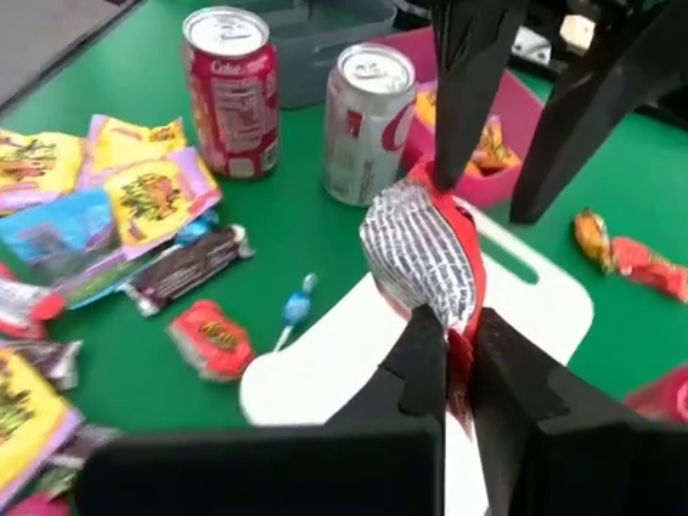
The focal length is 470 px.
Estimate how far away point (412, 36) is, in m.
0.457
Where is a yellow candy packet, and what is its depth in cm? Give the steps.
Pixel: (164, 191)
Opposite edges: (114, 218), (208, 171)
Apparent span = √((208 − 114)² + (218 − 171)²) = 105 px
Physical span ≈ 7.8 cm
Distance = focal length × physical span / apparent span = 470 × 7.8 / 105 = 34.9 cm
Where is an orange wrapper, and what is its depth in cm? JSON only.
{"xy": [644, 265], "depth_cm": 42.3}
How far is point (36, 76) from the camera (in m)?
0.420
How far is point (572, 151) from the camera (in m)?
0.138
